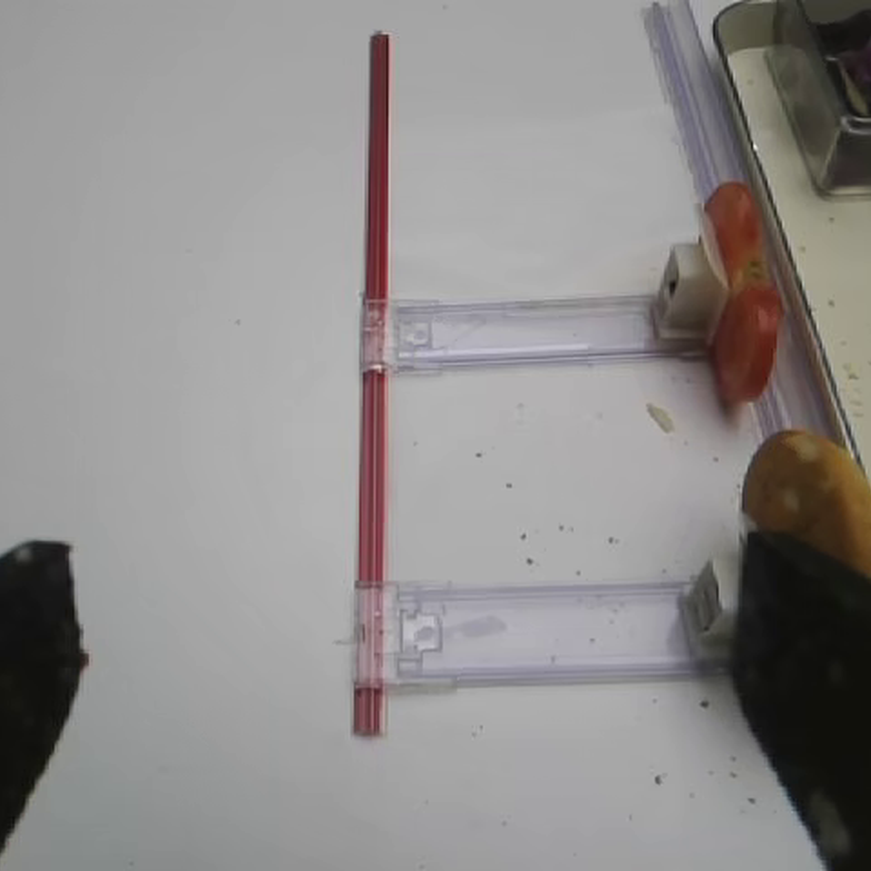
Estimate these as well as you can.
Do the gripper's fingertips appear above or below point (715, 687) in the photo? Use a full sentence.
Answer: In the photo, the gripper's fingertips are above point (715, 687).
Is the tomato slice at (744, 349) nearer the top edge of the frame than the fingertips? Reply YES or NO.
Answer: YES.
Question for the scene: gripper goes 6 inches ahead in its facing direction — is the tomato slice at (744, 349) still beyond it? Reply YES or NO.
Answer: YES
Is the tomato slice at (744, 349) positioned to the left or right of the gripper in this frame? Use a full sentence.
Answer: In the photo, the tomato slice at (744, 349) is found to the right of the gripper.
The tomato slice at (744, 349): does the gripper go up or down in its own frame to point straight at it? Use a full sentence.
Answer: In the gripper's frame, the vertical direction toward the tomato slice at (744, 349) is down.
